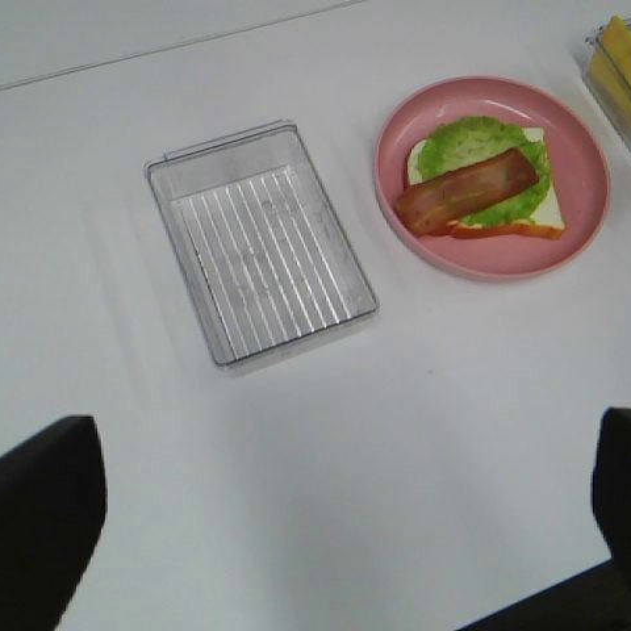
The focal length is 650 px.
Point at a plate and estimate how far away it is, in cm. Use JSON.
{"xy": [577, 161], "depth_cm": 59.8}
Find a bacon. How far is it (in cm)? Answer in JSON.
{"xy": [434, 203], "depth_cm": 55.2}
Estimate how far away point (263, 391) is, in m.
0.511
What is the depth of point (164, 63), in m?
0.632
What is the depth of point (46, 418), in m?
0.491
